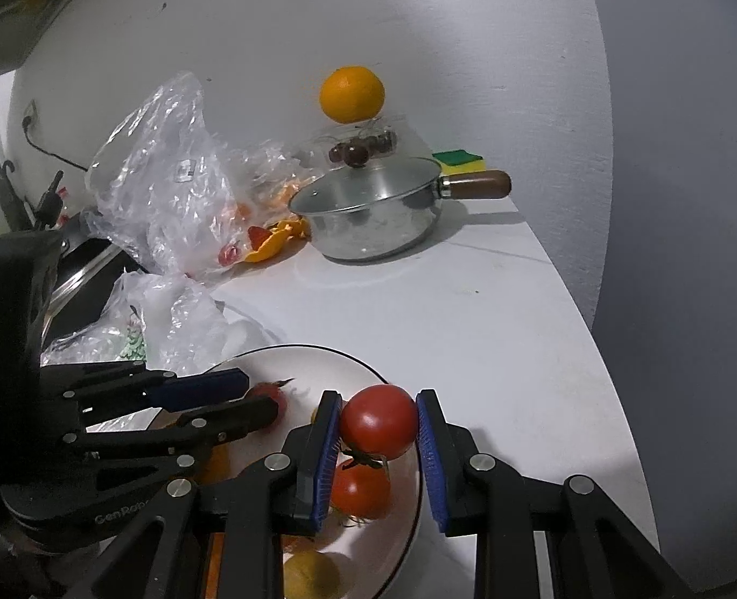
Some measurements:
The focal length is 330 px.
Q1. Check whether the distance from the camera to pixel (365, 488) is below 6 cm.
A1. No

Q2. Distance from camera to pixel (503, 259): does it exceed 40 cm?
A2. No

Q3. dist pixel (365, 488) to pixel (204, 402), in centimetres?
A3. My estimate is 10.5 cm.

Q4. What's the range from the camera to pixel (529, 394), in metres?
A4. Roughly 0.166 m.

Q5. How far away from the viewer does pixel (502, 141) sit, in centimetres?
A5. Estimated at 51.0 cm.

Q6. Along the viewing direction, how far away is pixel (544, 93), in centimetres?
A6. Depth: 43.9 cm.

